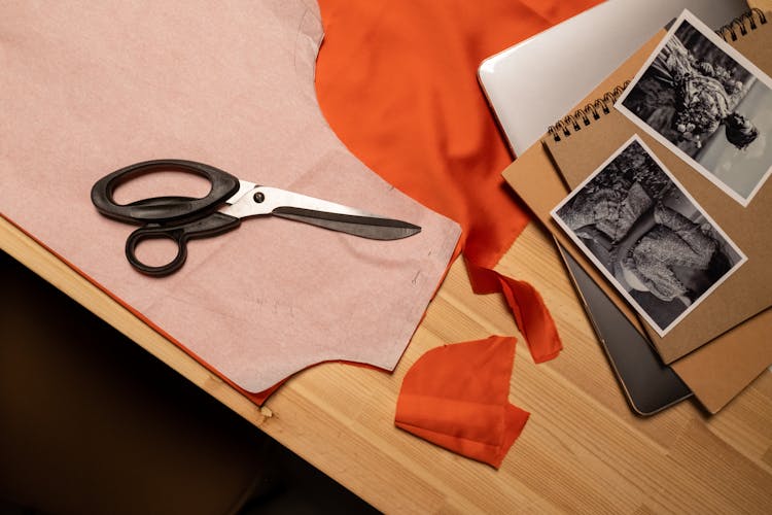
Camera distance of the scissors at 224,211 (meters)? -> 0.770 m
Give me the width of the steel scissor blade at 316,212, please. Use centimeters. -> 2.0 cm
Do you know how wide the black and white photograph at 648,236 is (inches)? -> 3.7 in
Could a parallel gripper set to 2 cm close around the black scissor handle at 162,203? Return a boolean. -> False
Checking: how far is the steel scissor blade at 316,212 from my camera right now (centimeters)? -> 78.0 cm
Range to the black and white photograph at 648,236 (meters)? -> 0.788 m
